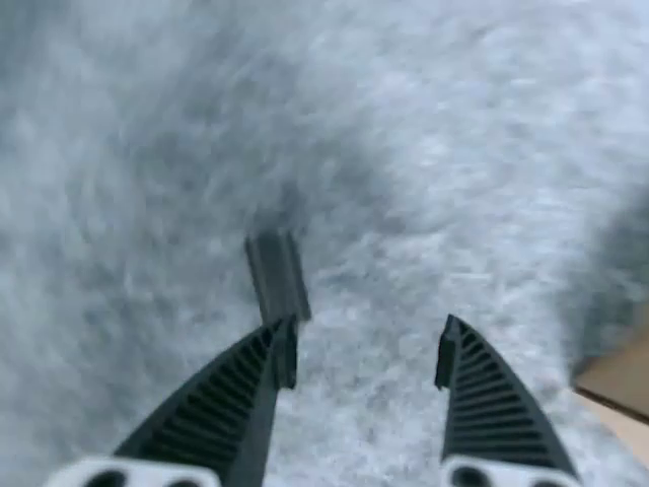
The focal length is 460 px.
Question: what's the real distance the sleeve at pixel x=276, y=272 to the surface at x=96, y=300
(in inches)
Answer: 2.7 inches.

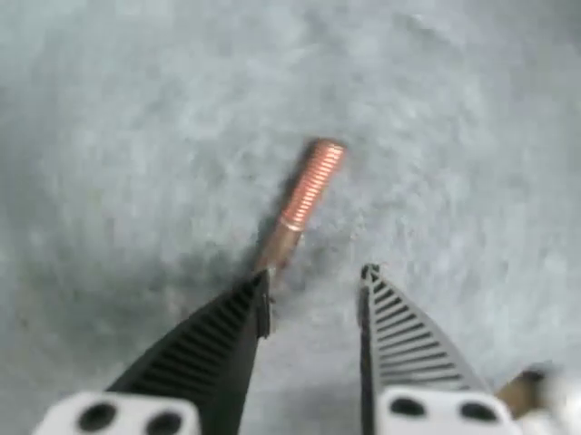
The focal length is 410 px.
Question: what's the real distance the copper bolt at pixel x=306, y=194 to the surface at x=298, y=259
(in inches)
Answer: 1.0 inches.

